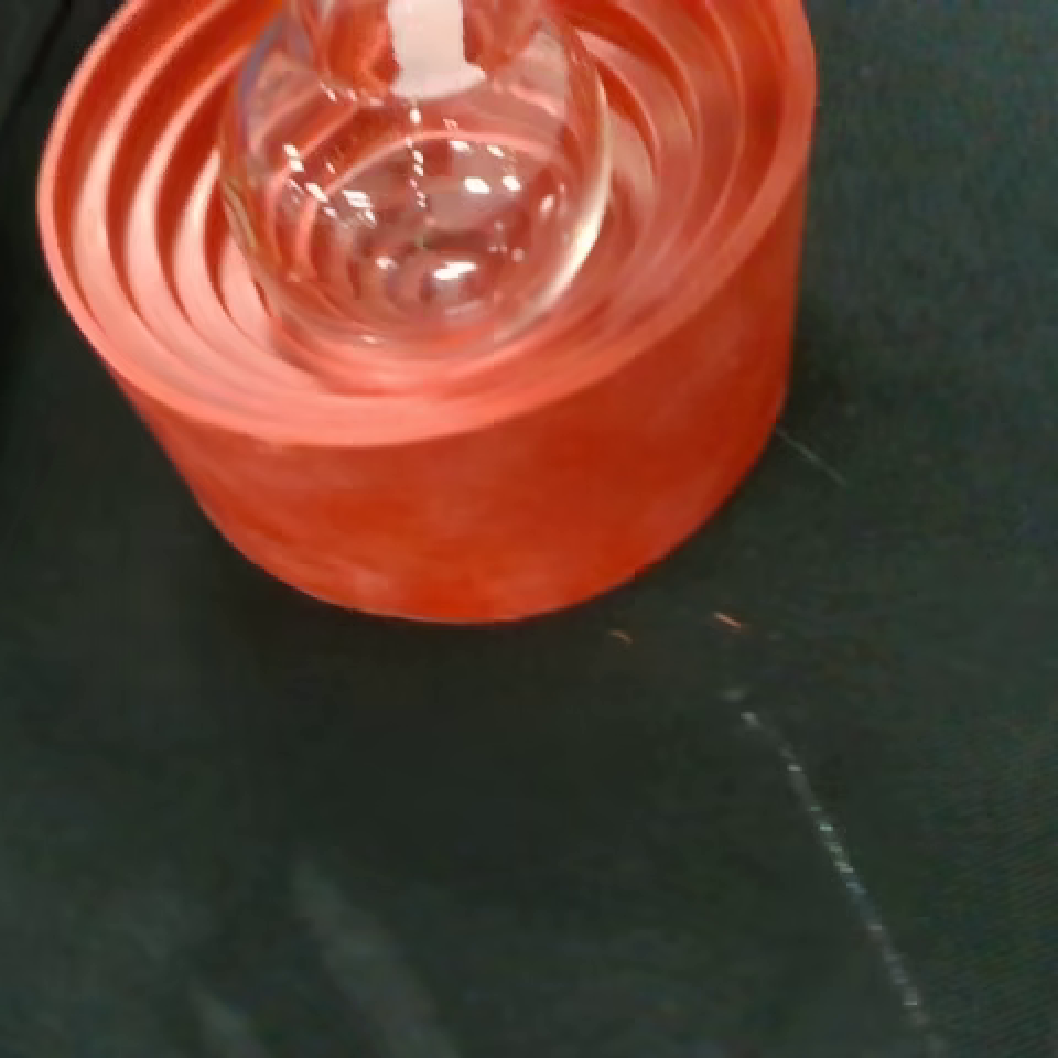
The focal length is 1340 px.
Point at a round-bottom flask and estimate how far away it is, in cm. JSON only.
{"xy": [413, 188], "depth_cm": 16.3}
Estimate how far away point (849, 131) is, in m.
0.206
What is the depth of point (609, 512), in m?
0.164
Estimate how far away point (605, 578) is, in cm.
17.7
